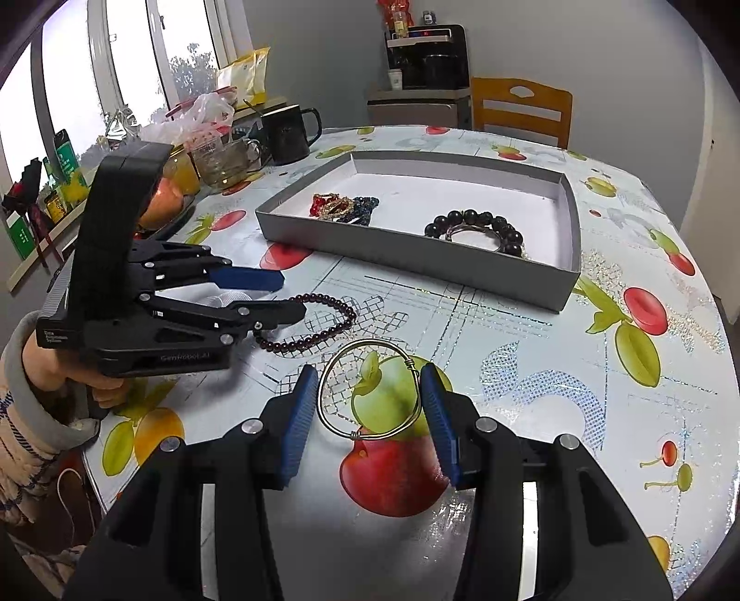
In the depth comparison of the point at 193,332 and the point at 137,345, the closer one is the point at 137,345.
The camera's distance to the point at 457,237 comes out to 24 cm.
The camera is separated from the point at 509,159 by 38 cm.
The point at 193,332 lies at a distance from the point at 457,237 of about 22 cm.
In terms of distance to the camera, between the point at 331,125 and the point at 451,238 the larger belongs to the point at 331,125.
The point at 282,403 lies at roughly 9 cm from the camera.
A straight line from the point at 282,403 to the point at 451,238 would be 20 cm long.
